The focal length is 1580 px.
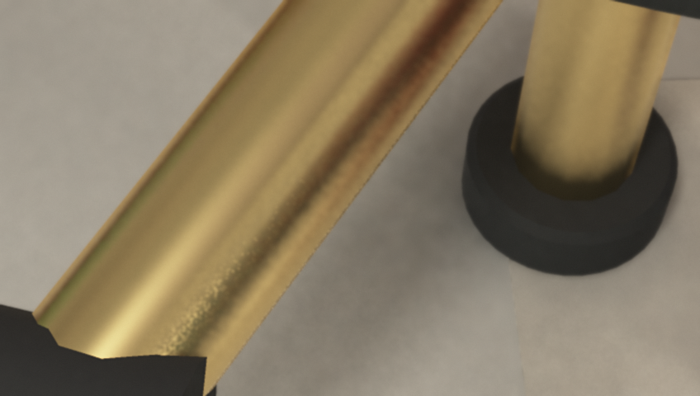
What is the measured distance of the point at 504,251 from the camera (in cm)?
70.3

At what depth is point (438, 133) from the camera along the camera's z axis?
74.8cm

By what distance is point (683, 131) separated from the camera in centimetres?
74.9

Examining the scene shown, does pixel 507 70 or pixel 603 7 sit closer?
pixel 603 7

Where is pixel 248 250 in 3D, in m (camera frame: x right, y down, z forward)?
(-0.029, 0.015, 0.449)

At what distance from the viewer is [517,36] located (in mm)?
780

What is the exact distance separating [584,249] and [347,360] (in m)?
0.11

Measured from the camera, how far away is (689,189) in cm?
73.1

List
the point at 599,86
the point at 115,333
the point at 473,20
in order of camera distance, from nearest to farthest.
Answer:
the point at 115,333, the point at 473,20, the point at 599,86

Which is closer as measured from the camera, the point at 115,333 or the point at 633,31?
the point at 115,333

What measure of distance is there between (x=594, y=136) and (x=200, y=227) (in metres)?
0.25

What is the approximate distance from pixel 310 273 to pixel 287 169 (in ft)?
0.84

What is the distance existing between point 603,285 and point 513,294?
0.134 ft

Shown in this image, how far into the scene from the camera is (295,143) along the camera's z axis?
1.498ft

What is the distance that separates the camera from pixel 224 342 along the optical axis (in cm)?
45.1

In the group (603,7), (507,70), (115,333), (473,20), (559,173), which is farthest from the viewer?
(507,70)

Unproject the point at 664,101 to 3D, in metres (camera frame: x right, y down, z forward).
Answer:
(0.151, -0.046, 0.758)

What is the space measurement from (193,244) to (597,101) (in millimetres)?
234

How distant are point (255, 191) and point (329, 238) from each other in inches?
10.48

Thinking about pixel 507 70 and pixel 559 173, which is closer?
pixel 559 173

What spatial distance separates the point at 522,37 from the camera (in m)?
0.78

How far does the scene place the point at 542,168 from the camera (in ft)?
2.21

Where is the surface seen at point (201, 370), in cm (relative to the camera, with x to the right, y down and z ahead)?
(-4.2, 4.8, 44.2)
